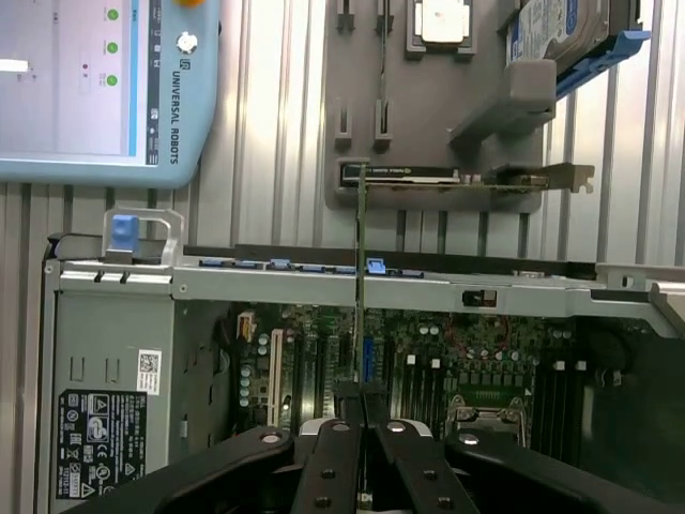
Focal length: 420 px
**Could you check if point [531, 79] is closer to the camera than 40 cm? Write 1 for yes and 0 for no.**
1

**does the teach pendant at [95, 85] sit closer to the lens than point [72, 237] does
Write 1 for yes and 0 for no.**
0

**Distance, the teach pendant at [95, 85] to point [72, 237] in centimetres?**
approximately 19.5 cm

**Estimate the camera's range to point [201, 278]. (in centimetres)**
approximately 23.4 cm

